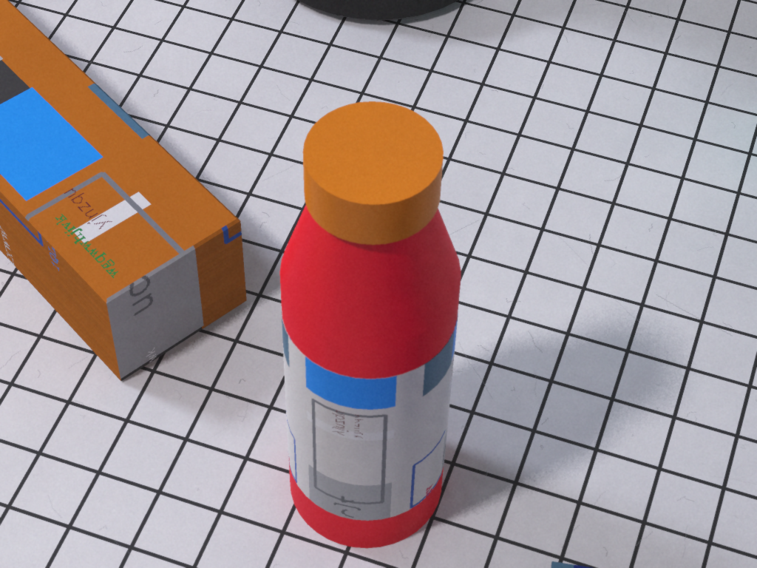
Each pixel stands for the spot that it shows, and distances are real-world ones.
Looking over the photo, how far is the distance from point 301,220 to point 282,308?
2.7 cm

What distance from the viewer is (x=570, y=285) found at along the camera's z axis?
1.618 ft

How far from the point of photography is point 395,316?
359 millimetres

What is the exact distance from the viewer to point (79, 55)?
21.72 inches

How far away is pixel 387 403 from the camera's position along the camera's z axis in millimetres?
382

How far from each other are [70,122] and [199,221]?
5.6cm

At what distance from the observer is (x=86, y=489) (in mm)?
445

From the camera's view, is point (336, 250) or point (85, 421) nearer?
point (336, 250)

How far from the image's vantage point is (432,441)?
1.339 ft

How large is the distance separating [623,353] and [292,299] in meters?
0.145

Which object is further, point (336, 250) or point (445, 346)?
point (445, 346)

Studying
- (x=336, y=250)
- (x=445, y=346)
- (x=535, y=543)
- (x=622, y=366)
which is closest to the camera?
(x=336, y=250)

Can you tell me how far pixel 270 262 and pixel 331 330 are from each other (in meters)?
0.137

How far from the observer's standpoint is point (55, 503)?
0.443 m

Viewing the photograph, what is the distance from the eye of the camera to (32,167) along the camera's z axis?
18.40 inches

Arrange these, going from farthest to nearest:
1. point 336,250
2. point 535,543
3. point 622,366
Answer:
point 622,366 → point 535,543 → point 336,250

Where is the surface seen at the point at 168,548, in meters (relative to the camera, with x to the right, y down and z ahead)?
(-0.056, 0.071, 0.435)

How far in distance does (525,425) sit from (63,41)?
217mm

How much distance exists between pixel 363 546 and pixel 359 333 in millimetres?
95

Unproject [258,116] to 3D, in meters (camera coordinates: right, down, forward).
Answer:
(-0.040, -0.056, 0.535)

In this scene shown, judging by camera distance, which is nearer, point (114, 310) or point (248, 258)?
point (114, 310)

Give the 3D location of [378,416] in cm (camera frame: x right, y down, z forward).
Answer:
(0.0, 3.2, 38.6)

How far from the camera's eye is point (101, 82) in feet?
1.784
